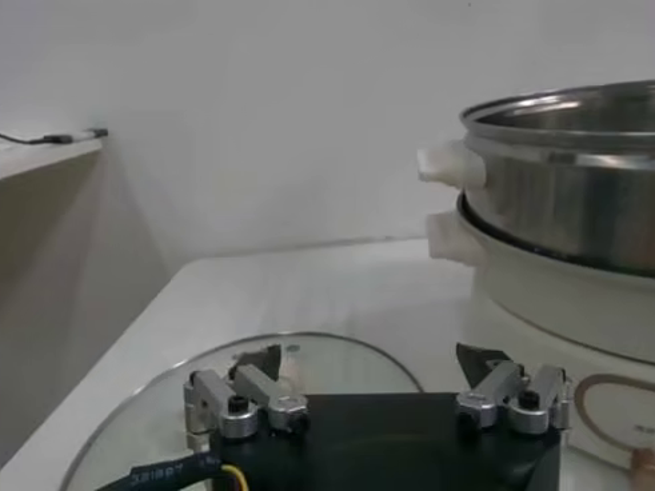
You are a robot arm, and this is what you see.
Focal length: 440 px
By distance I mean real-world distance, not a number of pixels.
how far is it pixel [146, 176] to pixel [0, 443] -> Approx. 72.4 centimetres.
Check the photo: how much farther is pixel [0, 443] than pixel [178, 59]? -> Approx. 32.7 centimetres.
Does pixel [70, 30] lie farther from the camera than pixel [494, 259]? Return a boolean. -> True
